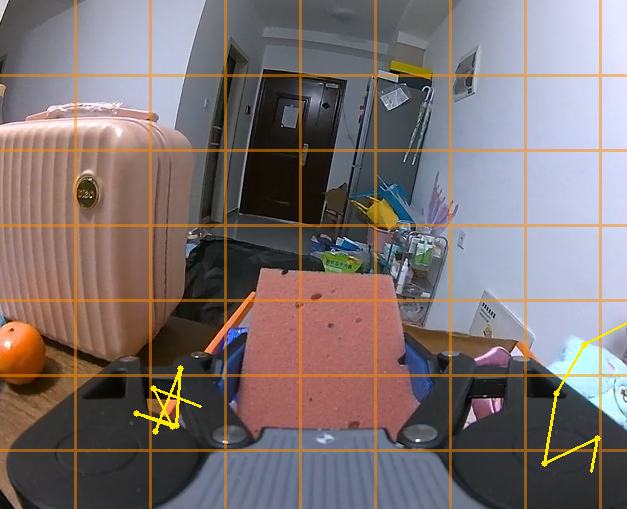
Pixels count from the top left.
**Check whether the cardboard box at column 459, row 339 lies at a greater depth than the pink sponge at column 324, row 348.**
yes

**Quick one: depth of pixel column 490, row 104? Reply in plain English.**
Judging by eye, pixel column 490, row 104 is 1.39 metres from the camera.

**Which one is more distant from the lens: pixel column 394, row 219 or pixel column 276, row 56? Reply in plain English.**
Of pixel column 394, row 219 and pixel column 276, row 56, the one with the larger depth is pixel column 276, row 56.

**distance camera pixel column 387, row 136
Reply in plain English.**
From the lens, pixel column 387, row 136 is about 2.61 metres away.

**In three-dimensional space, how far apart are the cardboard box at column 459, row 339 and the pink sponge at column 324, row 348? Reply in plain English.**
The Euclidean distance from the cardboard box at column 459, row 339 to the pink sponge at column 324, row 348 measures 0.27 metres.

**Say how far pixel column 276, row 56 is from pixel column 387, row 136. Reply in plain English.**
The distance separating pixel column 276, row 56 and pixel column 387, row 136 is roughly 2.48 metres.

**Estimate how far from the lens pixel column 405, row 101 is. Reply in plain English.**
Pixel column 405, row 101 lies at roughly 2.50 metres from the camera.

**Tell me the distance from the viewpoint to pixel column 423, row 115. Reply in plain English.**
The camera's distance to pixel column 423, row 115 comes out to 2.52 metres.

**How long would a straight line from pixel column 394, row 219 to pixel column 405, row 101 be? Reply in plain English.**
The direct distance between pixel column 394, row 219 and pixel column 405, row 101 works out to 1.08 metres.

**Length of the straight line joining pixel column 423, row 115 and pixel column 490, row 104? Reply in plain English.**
The actual distance between pixel column 423, row 115 and pixel column 490, row 104 is close to 1.20 metres.

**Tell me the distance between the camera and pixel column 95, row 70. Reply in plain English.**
The camera sees pixel column 95, row 70 at a depth of 2.03 metres.

